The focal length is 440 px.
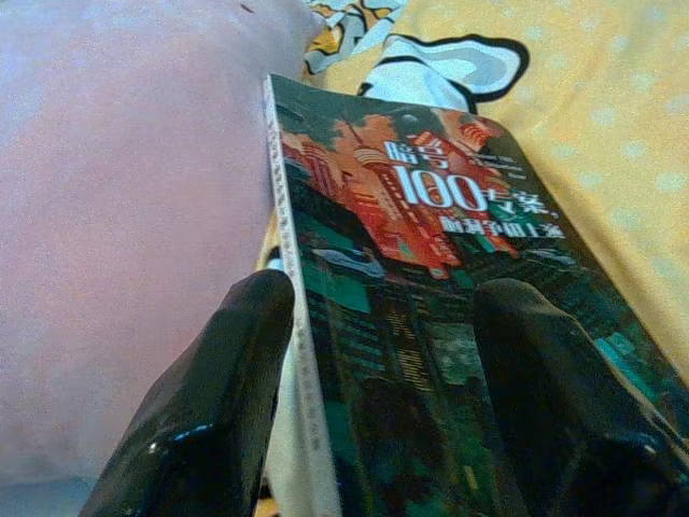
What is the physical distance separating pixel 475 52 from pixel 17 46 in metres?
0.25

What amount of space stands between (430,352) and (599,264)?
9.2cm

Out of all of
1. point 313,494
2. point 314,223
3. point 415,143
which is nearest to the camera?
point 313,494

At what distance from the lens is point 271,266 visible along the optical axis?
150 mm

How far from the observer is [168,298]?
0.455ft

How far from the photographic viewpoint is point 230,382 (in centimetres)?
6.4

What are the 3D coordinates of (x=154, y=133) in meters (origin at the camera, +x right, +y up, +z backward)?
(-0.074, 0.049, -0.162)

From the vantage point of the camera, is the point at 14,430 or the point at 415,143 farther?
the point at 415,143

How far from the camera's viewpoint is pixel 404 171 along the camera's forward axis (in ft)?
0.61

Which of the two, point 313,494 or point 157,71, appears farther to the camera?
point 157,71

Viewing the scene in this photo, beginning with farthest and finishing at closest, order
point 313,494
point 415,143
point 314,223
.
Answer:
point 415,143 → point 314,223 → point 313,494

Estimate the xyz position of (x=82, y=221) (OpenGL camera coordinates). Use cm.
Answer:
(-8.5, 1.3, -13.6)

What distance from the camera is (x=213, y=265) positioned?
15.1 cm

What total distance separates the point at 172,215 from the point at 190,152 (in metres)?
0.03

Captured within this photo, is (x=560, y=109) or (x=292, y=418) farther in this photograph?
(x=560, y=109)

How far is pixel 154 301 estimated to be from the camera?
0.14 metres

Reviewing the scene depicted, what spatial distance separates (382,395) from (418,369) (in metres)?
0.01

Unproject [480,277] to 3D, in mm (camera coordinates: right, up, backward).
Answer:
(49, -5, -161)

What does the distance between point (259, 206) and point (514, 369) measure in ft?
0.40

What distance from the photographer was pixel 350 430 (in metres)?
0.11

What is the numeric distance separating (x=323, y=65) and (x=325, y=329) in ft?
1.29

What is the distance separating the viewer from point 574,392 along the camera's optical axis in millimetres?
62

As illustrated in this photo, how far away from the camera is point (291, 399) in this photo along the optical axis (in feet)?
0.39
